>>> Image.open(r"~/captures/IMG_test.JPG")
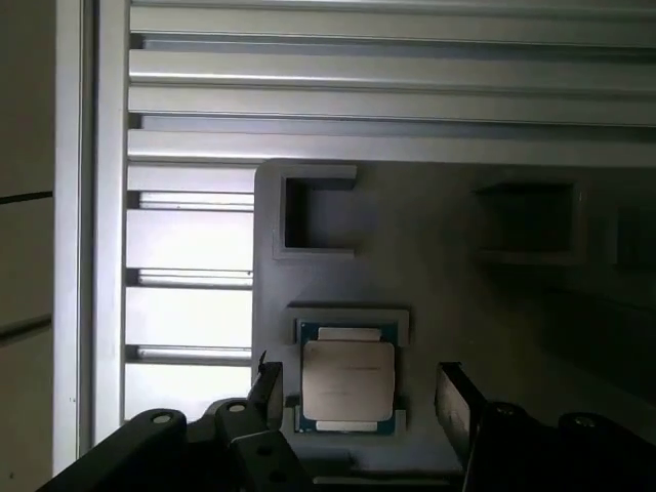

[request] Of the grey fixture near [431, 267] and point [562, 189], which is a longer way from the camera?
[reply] the grey fixture near [431, 267]
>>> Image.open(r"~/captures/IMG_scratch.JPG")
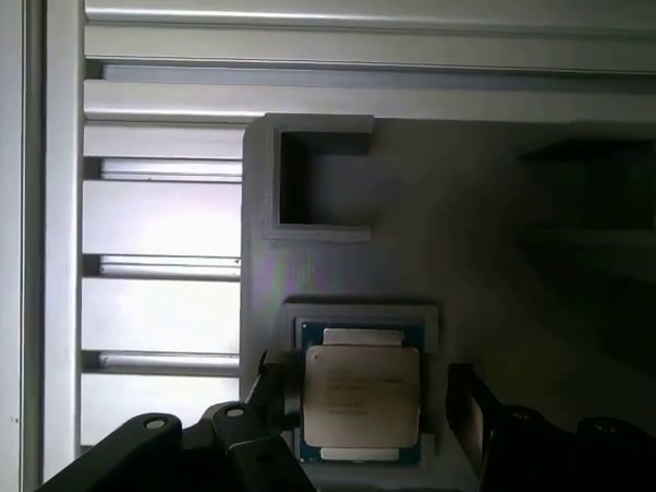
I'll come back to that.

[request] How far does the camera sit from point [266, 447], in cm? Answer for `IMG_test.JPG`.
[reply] about 9 cm
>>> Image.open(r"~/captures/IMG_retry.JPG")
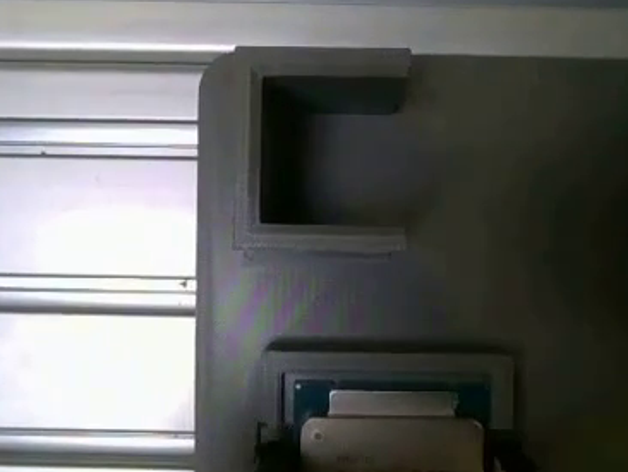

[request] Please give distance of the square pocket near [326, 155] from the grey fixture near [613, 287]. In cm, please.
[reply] about 8 cm
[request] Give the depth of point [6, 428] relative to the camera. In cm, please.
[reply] about 17 cm
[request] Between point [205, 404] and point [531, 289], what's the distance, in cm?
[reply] about 8 cm
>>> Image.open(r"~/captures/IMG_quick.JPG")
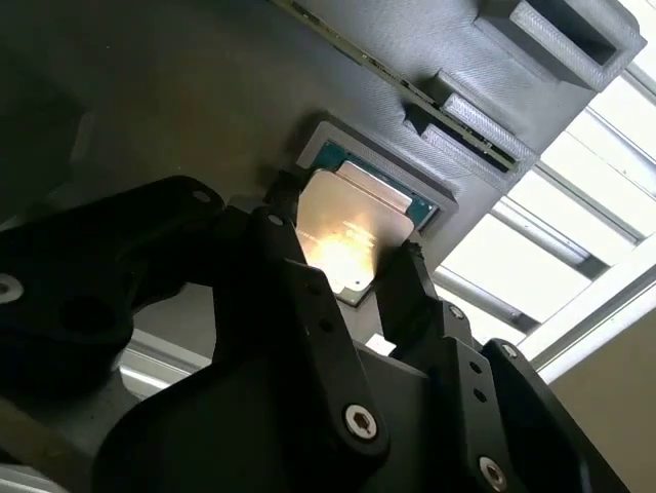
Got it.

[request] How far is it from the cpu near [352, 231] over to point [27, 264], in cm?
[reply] about 10 cm
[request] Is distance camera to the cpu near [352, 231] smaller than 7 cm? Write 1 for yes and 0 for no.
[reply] 0
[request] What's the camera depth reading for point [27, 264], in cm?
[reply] about 6 cm
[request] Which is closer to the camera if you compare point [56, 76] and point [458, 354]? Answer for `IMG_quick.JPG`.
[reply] point [458, 354]
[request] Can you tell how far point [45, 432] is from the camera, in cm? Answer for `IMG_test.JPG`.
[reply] about 105 cm
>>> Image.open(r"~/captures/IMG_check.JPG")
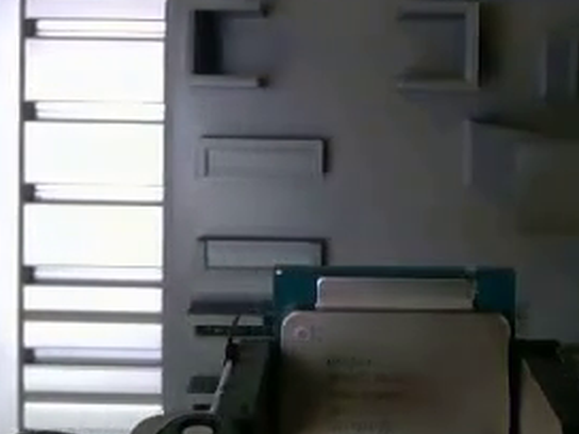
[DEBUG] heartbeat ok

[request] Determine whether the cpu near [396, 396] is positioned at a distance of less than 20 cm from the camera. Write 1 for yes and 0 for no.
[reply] 1
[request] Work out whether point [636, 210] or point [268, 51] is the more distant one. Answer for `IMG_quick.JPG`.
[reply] point [636, 210]
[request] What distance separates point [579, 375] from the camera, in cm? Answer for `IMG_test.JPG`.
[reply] about 20 cm
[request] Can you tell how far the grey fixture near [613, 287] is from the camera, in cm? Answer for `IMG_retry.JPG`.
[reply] about 16 cm
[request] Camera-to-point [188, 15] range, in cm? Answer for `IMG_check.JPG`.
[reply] about 35 cm
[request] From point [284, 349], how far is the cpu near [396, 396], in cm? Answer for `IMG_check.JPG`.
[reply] about 2 cm
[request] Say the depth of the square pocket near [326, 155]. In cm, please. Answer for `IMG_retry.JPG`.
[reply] about 17 cm
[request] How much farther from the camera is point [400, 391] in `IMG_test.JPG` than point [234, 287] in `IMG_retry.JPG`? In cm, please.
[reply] 4 cm
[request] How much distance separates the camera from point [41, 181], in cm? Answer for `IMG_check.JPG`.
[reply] about 41 cm
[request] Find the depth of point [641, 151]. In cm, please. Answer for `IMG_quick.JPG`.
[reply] about 15 cm
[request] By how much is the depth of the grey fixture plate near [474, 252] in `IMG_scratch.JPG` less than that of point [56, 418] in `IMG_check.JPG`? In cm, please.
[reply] 26 cm
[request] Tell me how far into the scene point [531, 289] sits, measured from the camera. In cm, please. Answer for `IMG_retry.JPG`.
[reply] about 16 cm
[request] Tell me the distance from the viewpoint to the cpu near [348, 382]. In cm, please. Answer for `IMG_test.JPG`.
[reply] about 19 cm
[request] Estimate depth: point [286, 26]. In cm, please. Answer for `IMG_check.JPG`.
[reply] about 39 cm
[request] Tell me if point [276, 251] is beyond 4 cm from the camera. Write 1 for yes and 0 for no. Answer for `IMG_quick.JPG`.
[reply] 1
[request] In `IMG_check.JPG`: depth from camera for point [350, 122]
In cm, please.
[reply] about 39 cm
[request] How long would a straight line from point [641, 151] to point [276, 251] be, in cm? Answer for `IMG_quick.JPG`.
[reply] about 15 cm
